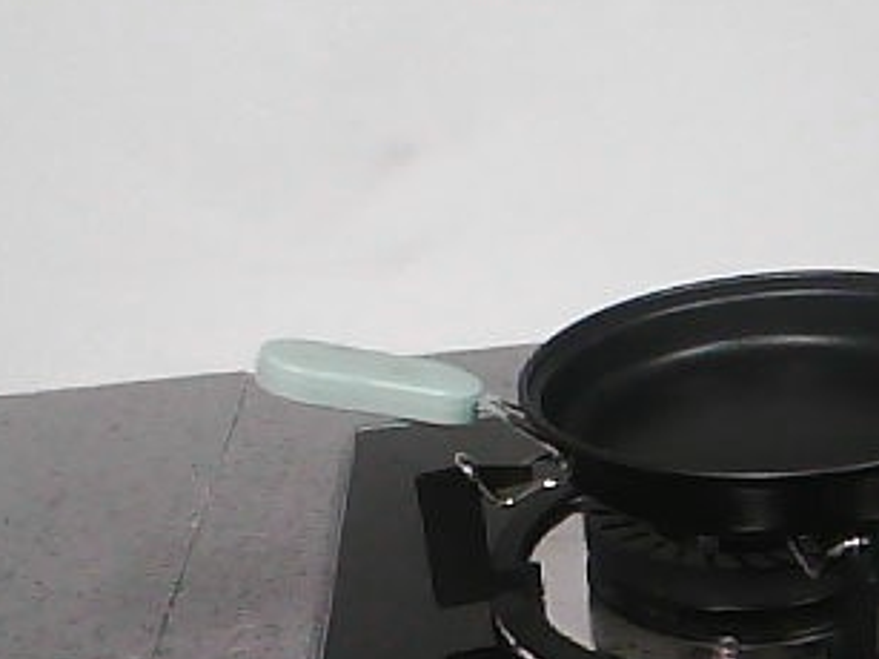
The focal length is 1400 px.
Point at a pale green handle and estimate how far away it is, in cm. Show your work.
Pixel: (322, 373)
Endpoints: (256, 365), (479, 398)
Size in the image = √((479 − 256)² + (398 − 365)²) = 225 px
Real size ≈ 6.4 cm
Depth = focal length × real size / size in the image = 1400 × 6.4 / 225 = 39.8 cm
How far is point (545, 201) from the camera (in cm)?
70.6
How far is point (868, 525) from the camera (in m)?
0.389
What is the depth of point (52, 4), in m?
0.636
